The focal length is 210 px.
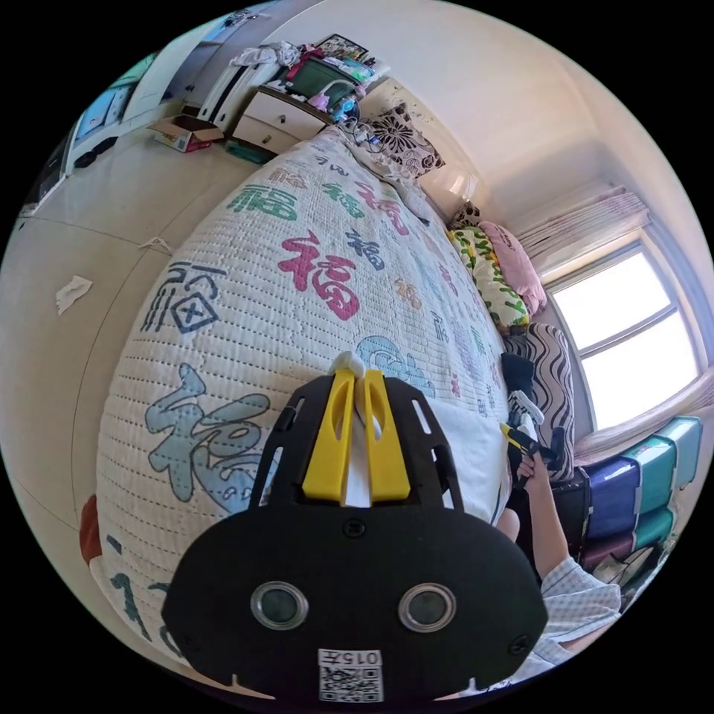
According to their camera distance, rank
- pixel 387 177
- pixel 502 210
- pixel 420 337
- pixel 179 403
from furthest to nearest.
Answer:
pixel 502 210
pixel 387 177
pixel 420 337
pixel 179 403

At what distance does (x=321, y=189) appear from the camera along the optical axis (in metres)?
0.307

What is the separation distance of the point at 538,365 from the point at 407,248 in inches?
45.60

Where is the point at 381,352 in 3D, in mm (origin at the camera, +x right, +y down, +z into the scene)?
(26, -14, 251)

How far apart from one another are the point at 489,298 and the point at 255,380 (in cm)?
151.5

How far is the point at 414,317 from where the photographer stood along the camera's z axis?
33.1 cm

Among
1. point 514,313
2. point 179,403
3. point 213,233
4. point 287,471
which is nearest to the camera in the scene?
point 287,471

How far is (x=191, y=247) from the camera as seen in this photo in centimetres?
13.4

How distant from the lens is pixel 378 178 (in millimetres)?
668

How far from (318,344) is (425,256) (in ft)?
1.653

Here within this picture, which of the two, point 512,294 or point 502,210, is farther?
point 502,210

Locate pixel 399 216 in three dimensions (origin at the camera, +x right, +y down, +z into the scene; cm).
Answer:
(11.7, -43.4, 51.8)

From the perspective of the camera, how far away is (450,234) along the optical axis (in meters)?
1.199

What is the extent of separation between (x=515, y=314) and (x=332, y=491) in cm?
155.1

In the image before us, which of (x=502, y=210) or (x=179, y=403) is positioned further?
(x=502, y=210)

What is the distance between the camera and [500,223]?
1619mm

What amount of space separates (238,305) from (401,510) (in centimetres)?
16.3

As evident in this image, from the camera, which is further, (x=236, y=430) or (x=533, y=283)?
(x=533, y=283)

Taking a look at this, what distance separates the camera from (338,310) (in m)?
0.219

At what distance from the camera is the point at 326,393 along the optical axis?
101 millimetres

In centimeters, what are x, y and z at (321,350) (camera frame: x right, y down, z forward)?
(-3.4, -1.2, 18.4)

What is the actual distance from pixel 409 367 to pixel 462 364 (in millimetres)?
215

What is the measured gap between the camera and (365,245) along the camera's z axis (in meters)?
0.319
